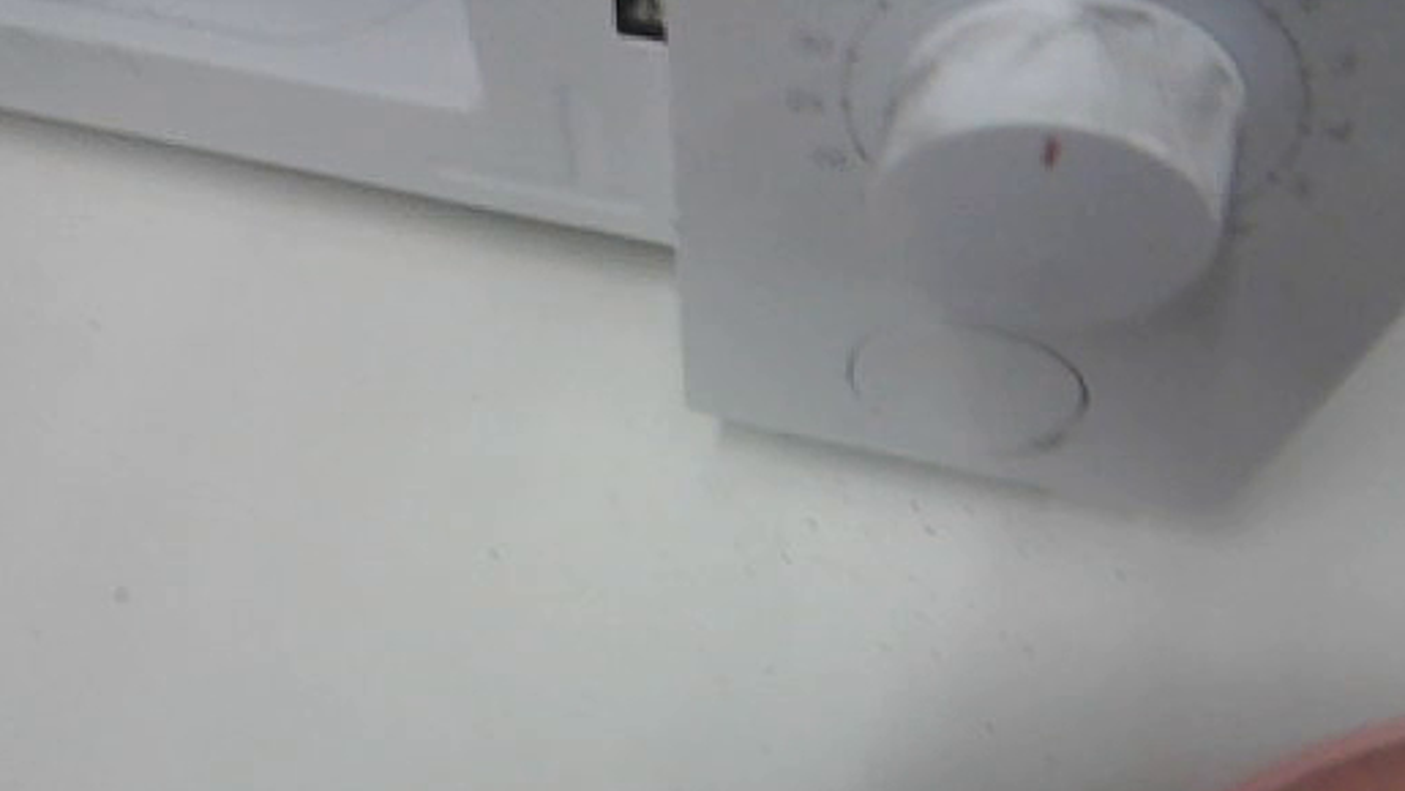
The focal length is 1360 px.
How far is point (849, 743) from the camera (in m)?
0.233
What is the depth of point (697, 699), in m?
0.237
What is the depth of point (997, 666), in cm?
23.6
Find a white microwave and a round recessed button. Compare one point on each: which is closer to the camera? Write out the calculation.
White microwave: pixel (1059, 233), depth: about 13.9 cm
Round recessed button: pixel (964, 391), depth: about 20.4 cm
Compare the depths: 13.9 < 20.4
Closer: white microwave
